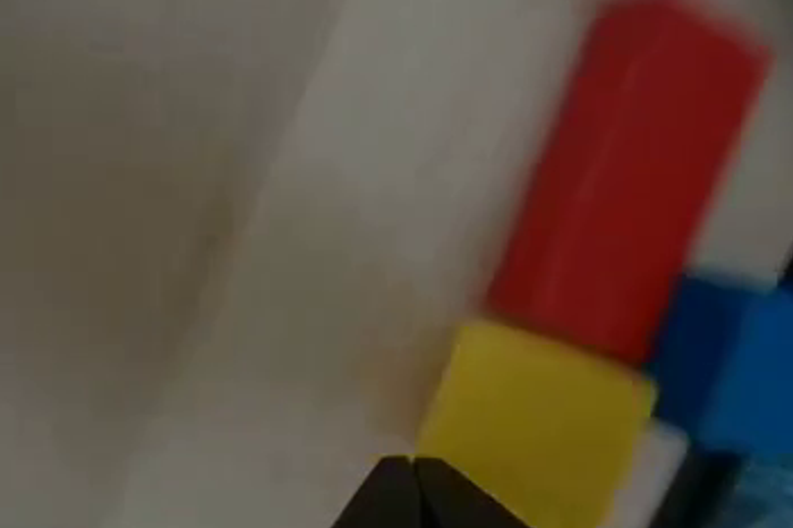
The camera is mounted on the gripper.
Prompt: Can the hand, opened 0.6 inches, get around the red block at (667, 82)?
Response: No

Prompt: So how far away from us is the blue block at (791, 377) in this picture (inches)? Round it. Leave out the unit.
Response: 5

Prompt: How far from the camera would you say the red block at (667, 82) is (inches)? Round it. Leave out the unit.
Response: 5

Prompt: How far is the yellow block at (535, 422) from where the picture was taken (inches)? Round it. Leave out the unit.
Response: 5

